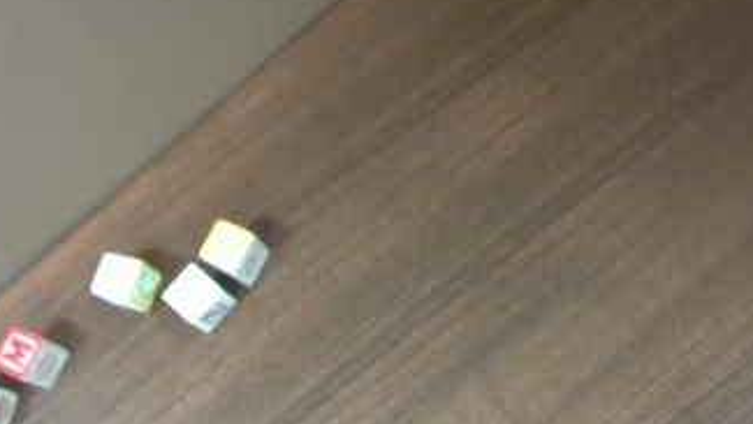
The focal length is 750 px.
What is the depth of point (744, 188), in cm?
48.0
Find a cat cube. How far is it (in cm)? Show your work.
Position in the image: (126, 279)
Edge pixels: (95, 271), (154, 291)
Size in pixels = sqrt((154 - 95)^2 + (291 - 271)^2) = 62 px
Actual size: about 4.3 cm
Depth = focal length * actual size / size in pixels = 750 * 4.3 / 62 = 52.0 cm
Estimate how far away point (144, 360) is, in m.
0.53
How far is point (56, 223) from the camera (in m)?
0.56
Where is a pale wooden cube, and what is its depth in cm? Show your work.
Position in the image: (198, 300)
Edge pixels: (175, 278), (222, 319)
Size in pixels = sqrt((222 - 175)^2 + (319 - 278)^2) = 62 px
Actual size: about 4.1 cm
Depth = focal length * actual size / size in pixels = 750 * 4.1 / 62 = 49.6 cm
